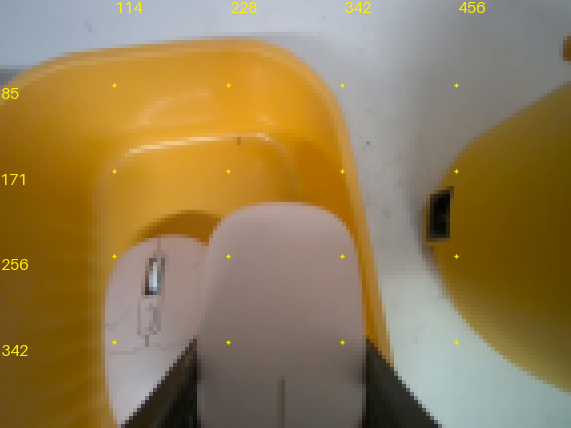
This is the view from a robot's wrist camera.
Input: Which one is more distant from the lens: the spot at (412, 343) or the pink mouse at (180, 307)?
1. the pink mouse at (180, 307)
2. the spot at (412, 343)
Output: 2. the spot at (412, 343)
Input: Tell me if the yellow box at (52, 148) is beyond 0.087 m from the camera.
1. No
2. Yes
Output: 2. Yes
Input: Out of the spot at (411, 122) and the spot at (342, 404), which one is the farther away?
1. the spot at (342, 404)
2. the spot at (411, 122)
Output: 2. the spot at (411, 122)
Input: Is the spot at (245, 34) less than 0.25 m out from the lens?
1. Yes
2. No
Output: 1. Yes
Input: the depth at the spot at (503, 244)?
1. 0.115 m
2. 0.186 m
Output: 1. 0.115 m
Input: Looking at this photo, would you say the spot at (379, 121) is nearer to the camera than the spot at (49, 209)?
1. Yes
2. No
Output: 2. No
